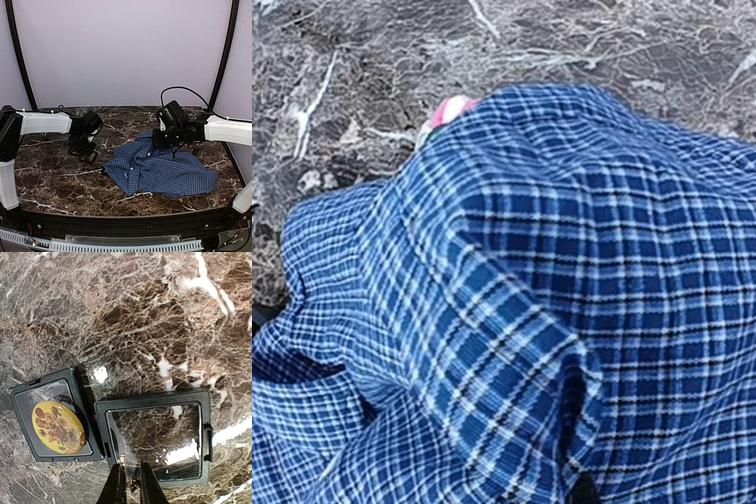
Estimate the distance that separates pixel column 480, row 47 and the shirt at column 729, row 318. 21.7 centimetres.
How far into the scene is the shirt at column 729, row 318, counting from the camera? 10.3 centimetres.
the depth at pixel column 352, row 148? 28.6 centimetres.
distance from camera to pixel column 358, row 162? 28.3 centimetres.
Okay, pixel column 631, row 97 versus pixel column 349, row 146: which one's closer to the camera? Pixel column 631, row 97.
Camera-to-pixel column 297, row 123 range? 30.3 centimetres.
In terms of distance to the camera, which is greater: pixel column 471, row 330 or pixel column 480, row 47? Pixel column 480, row 47.
